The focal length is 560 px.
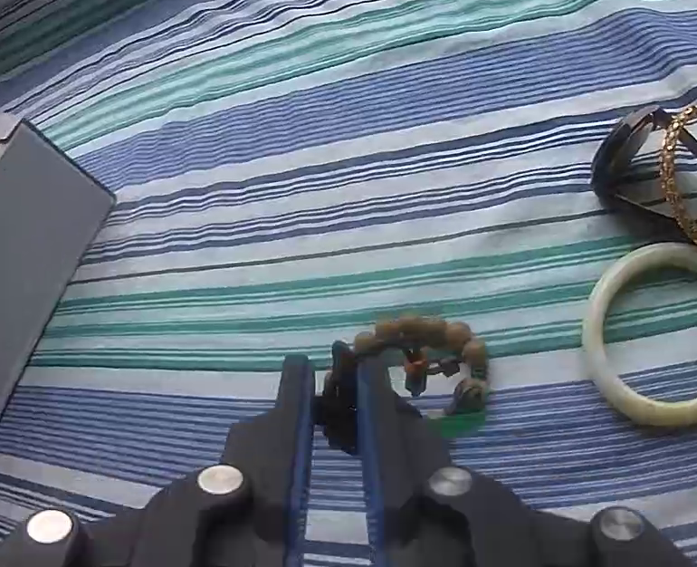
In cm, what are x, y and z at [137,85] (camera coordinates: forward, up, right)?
(43.9, 17.0, -18.6)

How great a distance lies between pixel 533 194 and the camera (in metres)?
0.26

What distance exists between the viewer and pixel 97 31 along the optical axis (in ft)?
1.75

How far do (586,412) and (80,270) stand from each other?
33.2 centimetres

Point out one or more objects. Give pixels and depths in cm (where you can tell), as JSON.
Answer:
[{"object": "jade bangle", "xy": [672, 345]}, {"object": "green tassel", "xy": [459, 424], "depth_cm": 22.7}, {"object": "dark bangle", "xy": [640, 177]}, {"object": "brown bead bracelet", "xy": [423, 354]}]

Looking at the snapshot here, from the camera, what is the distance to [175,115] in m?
0.39

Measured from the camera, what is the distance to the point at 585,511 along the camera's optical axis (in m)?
0.19

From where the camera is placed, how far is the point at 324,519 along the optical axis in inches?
9.14

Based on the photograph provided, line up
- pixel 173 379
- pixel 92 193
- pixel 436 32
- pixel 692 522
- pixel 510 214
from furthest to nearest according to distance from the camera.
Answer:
pixel 92 193
pixel 436 32
pixel 173 379
pixel 510 214
pixel 692 522

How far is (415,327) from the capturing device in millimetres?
246

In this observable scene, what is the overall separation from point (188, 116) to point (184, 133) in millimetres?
17

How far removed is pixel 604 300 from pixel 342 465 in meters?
0.13

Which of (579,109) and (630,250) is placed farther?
(579,109)

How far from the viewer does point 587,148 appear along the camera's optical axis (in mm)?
253

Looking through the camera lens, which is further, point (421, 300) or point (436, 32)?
point (436, 32)

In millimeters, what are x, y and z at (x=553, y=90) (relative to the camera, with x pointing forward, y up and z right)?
(274, 102, 112)

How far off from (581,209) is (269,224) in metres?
0.17

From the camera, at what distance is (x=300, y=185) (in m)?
0.32
